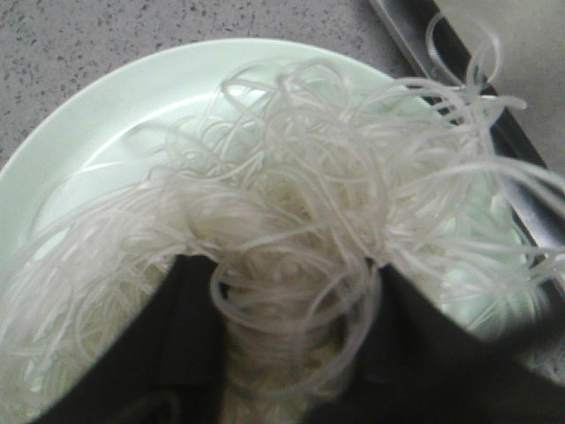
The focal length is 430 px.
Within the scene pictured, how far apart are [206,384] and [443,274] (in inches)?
3.49

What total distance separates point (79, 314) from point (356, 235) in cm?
8.8

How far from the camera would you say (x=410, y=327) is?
84mm

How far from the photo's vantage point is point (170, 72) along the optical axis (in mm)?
152

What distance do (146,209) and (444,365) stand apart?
0.319 ft

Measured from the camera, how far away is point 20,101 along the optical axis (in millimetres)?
170

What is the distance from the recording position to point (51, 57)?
17.5cm

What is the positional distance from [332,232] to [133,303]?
0.064 metres

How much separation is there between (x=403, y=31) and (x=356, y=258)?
0.102 metres

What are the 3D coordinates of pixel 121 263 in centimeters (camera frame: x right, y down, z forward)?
(-5.0, 2.2, 13.5)

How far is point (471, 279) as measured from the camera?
0.143m

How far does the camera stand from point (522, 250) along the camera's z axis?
14.8 centimetres

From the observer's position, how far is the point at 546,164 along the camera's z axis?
0.153 meters

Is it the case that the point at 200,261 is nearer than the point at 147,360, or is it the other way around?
the point at 147,360

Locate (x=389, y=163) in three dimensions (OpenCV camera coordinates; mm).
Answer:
(33, -9, 136)

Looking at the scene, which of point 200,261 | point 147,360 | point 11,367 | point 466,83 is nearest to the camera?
point 147,360

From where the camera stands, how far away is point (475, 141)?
145 millimetres

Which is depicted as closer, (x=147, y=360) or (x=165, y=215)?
(x=147, y=360)

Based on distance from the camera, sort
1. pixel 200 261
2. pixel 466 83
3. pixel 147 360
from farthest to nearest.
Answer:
pixel 466 83, pixel 200 261, pixel 147 360

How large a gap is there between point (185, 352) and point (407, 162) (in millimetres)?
90

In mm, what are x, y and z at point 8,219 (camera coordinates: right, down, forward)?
(-91, 9, 144)

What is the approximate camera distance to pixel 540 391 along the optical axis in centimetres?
6.7

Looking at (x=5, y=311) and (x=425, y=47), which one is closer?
(x=5, y=311)
